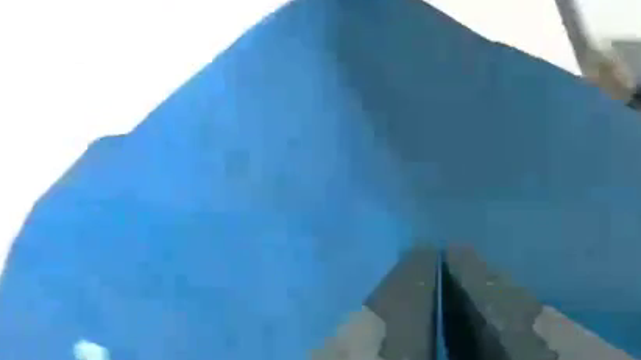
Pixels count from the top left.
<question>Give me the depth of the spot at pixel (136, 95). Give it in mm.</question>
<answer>420 millimeters</answer>
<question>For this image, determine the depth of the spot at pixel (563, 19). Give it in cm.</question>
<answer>39.1 centimeters</answer>
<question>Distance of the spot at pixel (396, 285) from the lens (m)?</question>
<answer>0.081 meters</answer>
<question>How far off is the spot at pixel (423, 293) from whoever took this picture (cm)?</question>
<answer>7.7 centimeters</answer>
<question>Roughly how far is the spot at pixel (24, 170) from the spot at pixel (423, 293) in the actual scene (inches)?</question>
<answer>15.4 inches</answer>
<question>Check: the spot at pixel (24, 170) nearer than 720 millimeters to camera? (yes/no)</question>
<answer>yes</answer>
